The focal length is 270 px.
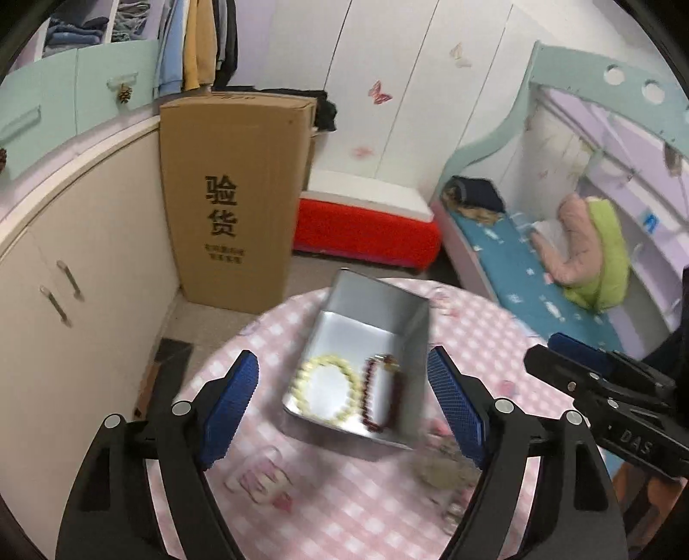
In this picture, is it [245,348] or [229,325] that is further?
[229,325]

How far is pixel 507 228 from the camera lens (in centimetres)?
136.4

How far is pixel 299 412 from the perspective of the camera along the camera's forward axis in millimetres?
204

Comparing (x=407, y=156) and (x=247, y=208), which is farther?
(x=407, y=156)

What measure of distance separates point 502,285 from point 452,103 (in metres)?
0.988

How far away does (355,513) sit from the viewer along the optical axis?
15.3cm

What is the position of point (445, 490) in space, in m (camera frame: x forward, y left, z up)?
(0.174, -0.096, -0.184)

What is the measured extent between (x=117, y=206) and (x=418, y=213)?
124.0 centimetres

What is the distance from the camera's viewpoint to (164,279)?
0.852 meters

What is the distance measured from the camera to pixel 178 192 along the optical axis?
691mm

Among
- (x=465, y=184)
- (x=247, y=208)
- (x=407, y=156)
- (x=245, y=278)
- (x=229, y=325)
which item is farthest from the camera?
(x=407, y=156)

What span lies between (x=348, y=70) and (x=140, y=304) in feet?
4.396

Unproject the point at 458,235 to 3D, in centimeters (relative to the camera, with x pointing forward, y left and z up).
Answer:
(120.0, -58.0, 25.4)

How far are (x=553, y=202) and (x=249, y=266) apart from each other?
2084 millimetres

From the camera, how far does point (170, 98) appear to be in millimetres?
568

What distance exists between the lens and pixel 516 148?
1217 mm

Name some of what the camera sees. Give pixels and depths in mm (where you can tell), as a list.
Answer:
- round pink-checked table (345, 500): 161 mm
- blue bed (538, 280): 1063 mm
- open silver tin (390, 306): 263 mm
- dark red bead bracelet (383, 399)
- red bench (366, 224): 1237 mm
- cream bead bracelet (330, 390)

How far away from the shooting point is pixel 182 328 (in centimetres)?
95.9
